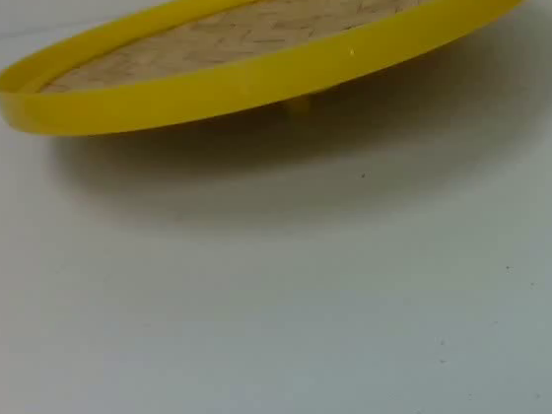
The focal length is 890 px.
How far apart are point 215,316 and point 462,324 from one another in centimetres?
9.5

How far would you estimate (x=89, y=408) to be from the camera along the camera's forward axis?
1.056 feet

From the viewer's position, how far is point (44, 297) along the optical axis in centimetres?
37.4

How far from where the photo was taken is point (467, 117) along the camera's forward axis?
418 mm

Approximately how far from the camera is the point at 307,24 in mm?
505

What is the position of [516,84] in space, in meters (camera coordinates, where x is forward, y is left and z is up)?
(0.433, -0.118, 0.061)

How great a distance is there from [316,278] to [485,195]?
3.25 inches

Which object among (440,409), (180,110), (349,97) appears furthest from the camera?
(349,97)

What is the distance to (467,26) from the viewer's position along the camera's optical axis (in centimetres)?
33.6

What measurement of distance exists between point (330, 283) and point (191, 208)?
85 millimetres

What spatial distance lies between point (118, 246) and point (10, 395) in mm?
82

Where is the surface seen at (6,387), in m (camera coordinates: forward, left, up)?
(0.338, 0.098, -0.067)

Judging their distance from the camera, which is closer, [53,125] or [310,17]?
[53,125]

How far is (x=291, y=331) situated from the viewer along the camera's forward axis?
13.06 inches

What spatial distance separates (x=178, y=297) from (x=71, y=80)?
0.16 meters

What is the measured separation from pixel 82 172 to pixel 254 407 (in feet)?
0.59

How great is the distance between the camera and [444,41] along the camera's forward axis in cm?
33.1

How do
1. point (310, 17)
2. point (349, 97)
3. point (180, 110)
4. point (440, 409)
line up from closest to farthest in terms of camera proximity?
point (440, 409) < point (180, 110) < point (349, 97) < point (310, 17)

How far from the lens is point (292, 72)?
31.7 centimetres

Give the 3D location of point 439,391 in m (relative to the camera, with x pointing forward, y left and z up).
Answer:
(0.298, -0.056, -0.063)

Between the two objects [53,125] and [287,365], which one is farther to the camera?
[53,125]

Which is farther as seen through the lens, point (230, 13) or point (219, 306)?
point (230, 13)

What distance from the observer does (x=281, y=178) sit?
40.7 cm
